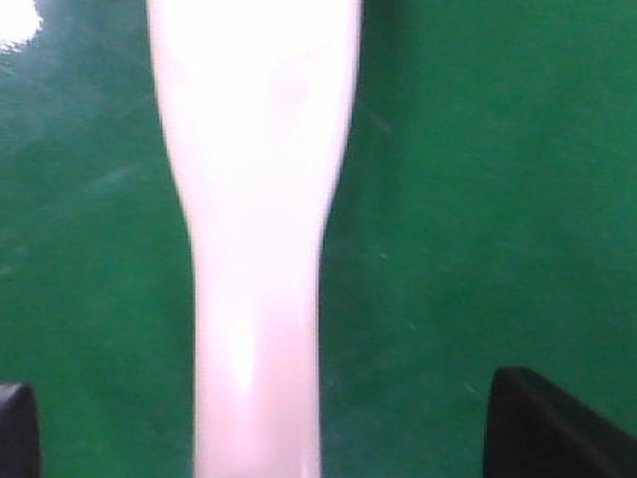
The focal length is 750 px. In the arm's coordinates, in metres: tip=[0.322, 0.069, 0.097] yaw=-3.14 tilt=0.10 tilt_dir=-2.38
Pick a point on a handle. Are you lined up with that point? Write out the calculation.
Handle: pixel (255, 207)
Spot straight below the gripper: (248, 362)
Gap right in the picture: about 0.001 m
Gap up in the picture: about 0.029 m
Picture right, in the arm's axes = (cos(yaw), sin(yaw)) = (cos(-3.14), sin(-3.14)) = (-1.000, -0.002)
Picture up, in the arm's axes = (-sin(yaw), cos(yaw)) = (0.002, -1.000)
Move = gap right * picture right + gap up * picture up = 0.001 * (-1.000, -0.002) + 0.029 * (0.002, -1.000) = (-0.001, -0.029) m
New position = tip + move = (0.322, 0.069) + (-0.001, -0.029) = (0.321, 0.040) m
Length of the move = sqrt((-0.001)^2 + (-0.029)^2) = 0.029 m
Lined up (within 0.02 m)? 0.029 >= 0.02, so no
